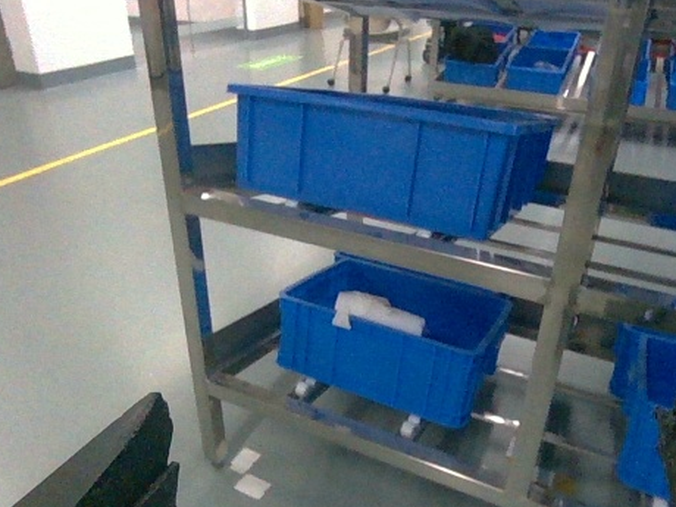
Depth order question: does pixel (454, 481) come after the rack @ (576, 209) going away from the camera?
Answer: Yes.
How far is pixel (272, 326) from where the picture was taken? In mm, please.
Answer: Approx. 1426 millimeters.
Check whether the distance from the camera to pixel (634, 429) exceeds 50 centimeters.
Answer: Yes.
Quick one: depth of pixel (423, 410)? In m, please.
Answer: Approx. 1.103 meters.
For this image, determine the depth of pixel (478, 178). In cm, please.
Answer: Approx. 82.0 centimeters.
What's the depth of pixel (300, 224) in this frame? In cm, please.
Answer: Approx. 90.9 centimeters.
